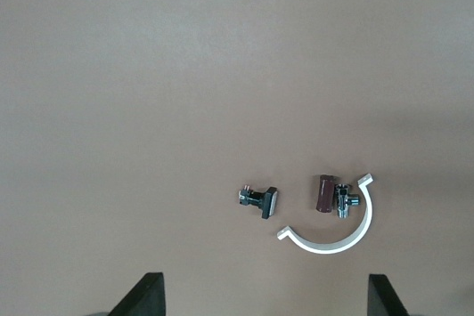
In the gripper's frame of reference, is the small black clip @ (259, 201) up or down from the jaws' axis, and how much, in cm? Down by 4.4 centimetres.
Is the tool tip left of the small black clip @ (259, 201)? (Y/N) N.
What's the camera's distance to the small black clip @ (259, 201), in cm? 60.7 centimetres.
